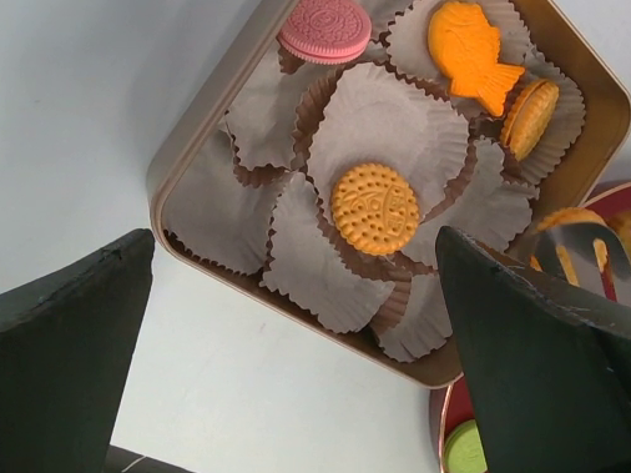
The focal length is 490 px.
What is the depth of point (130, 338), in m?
0.13
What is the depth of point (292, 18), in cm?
21.7
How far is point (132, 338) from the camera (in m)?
0.13
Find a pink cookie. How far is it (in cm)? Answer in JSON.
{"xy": [327, 28], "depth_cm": 21.6}
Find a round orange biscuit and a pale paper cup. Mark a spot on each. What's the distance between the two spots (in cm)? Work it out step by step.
Round orange biscuit: pixel (374, 202), depth: about 25.1 cm
Pale paper cup: pixel (304, 270), depth: about 25.0 cm
Difference in the image plane: about 5.0 cm
Depth difference = 25.1 - 25.0 = 0.1 cm
Straight-line distance = sqrt(difference in the image plane^2 + depth difference^2) = sqrt(5.0^2 + 0.1^2) = 5.0 cm
